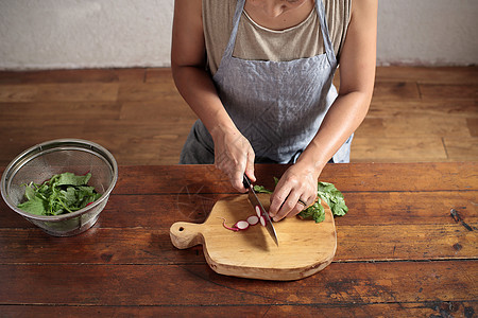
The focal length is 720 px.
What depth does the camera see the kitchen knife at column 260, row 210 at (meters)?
around 1.615 m
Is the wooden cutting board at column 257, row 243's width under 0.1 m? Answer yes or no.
no
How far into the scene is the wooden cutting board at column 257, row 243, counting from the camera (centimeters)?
around 157.8 cm
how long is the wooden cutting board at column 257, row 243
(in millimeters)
around 361 mm
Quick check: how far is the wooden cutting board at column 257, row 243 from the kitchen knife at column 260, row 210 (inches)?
around 3.1 in
